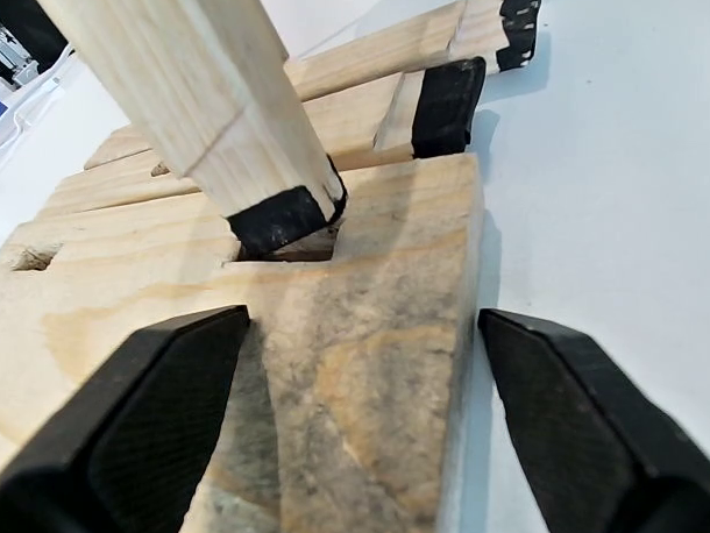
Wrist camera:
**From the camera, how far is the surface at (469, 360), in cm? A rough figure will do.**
About 9 centimeters.

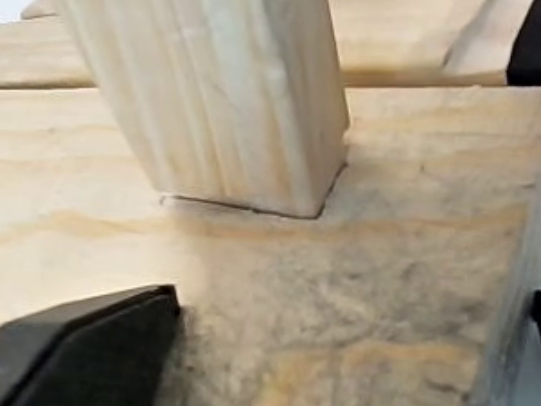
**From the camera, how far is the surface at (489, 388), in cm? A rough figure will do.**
About 8 centimeters.

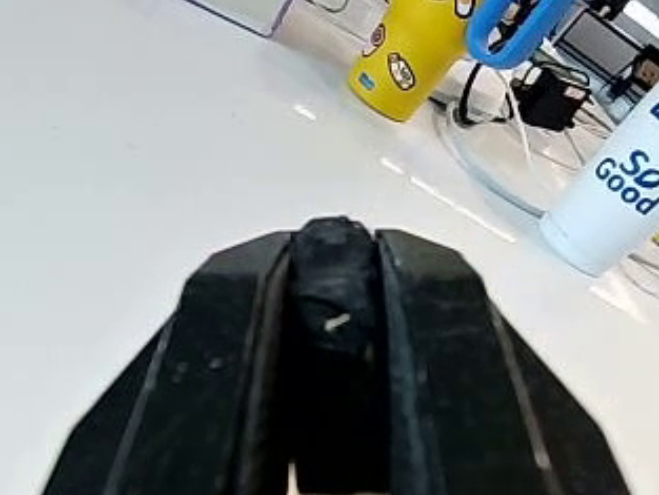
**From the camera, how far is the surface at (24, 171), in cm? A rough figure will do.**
About 24 centimeters.

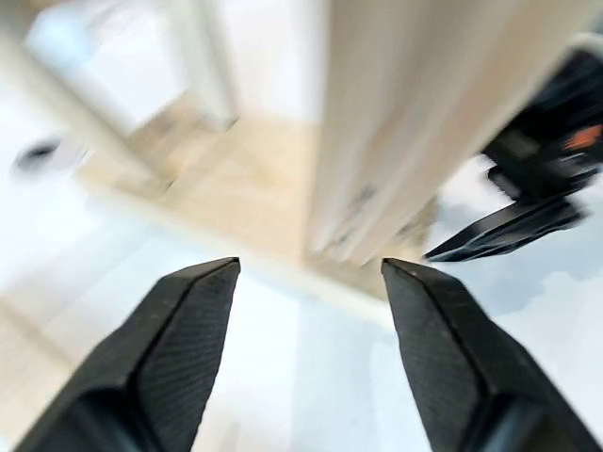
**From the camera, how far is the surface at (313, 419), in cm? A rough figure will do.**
About 14 centimeters.

